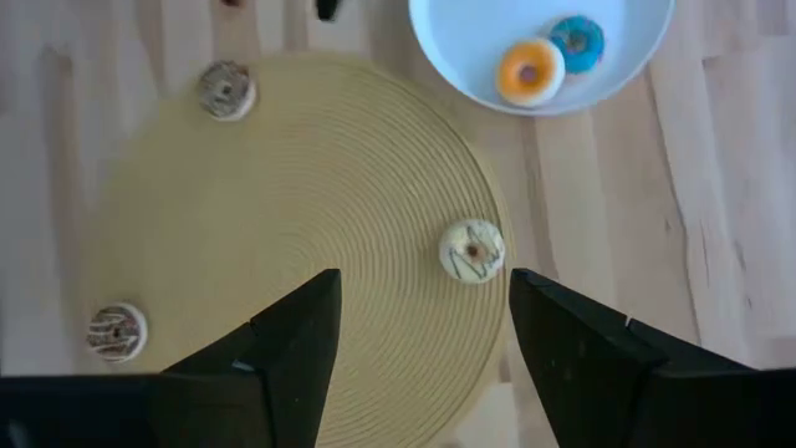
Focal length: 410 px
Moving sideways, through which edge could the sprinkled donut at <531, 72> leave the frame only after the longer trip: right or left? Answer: left
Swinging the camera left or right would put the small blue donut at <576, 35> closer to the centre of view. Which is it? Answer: right
